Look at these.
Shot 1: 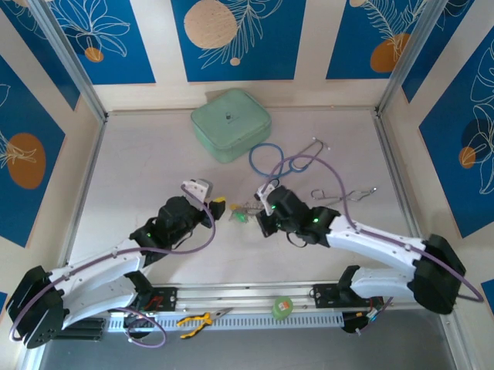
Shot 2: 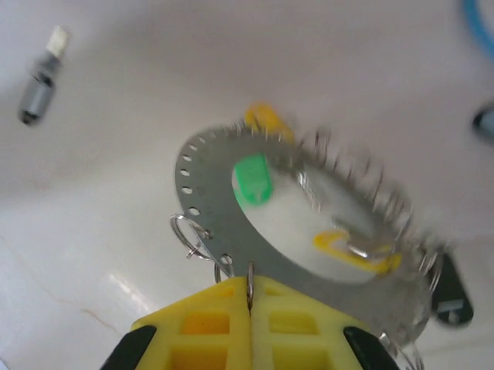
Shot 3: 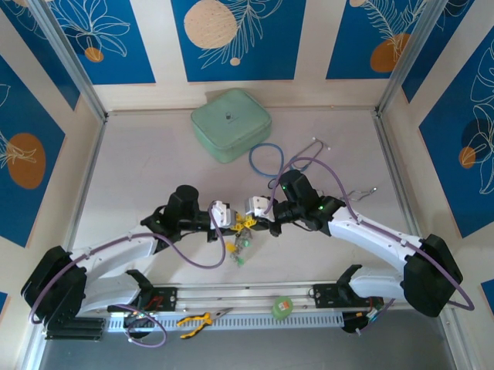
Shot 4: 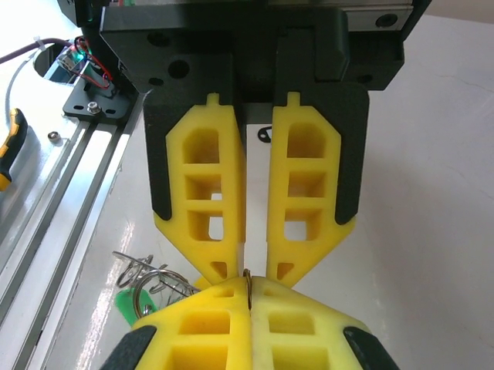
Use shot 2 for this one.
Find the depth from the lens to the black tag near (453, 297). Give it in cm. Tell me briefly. Around 17.9 centimetres.
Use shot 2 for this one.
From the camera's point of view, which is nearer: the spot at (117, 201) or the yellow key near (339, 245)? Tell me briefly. Should be the yellow key near (339, 245).
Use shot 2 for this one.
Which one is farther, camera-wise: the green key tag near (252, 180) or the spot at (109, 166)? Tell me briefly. The spot at (109, 166) is the farther one.
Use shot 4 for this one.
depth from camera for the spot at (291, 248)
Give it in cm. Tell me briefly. The depth is 8.9 centimetres.
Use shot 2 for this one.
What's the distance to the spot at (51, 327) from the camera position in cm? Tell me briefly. That's 21.7 centimetres.
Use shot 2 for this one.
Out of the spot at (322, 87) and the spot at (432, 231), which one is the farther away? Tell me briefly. The spot at (322, 87) is farther.
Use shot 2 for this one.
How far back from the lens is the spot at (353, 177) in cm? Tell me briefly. Roughly 21.0 centimetres from the viewpoint.
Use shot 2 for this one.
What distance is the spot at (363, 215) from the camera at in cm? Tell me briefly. Maybe 20.1 centimetres.
